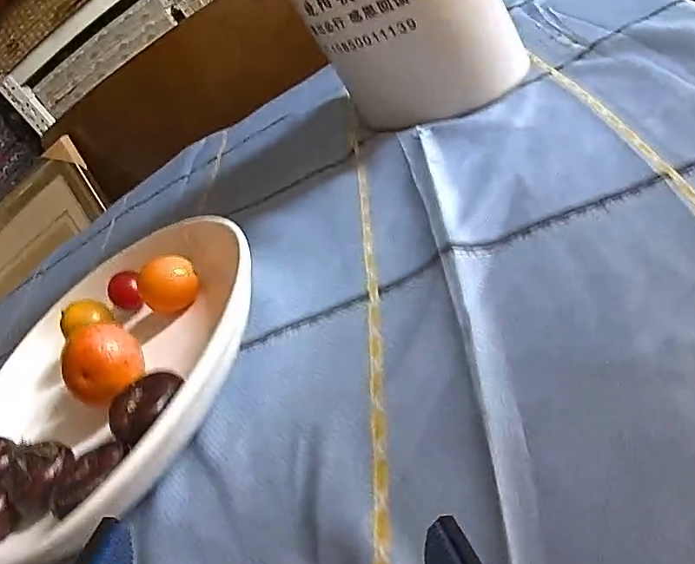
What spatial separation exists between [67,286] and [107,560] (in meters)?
0.51

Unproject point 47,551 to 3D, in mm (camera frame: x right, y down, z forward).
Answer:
(-120, 104, 170)

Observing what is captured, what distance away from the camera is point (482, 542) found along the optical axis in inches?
5.40

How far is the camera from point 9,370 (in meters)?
0.35

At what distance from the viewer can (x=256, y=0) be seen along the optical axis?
3.358ft

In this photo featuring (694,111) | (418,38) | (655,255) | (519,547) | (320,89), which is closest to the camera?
(519,547)

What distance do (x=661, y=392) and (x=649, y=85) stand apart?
0.21 m

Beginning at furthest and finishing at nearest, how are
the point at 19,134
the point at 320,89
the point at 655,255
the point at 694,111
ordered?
1. the point at 19,134
2. the point at 320,89
3. the point at 694,111
4. the point at 655,255

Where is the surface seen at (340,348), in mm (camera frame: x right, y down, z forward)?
(-3, 29, 232)

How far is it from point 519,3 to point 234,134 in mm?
340

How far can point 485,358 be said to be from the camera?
0.19 metres

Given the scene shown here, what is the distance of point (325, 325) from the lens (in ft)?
0.82

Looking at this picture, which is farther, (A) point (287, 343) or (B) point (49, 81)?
(B) point (49, 81)

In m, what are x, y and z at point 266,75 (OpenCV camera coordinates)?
(-0.163, -0.460, 1.106)

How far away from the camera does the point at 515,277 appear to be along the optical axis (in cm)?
21.3

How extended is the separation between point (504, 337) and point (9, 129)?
1.44 metres

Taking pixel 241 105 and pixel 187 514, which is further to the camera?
pixel 241 105

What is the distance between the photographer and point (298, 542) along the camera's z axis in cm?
16.5

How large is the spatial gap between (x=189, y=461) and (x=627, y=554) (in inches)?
7.18

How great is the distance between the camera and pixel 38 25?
0.98 meters

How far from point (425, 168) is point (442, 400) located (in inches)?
6.45

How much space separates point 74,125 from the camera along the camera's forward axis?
1137 mm
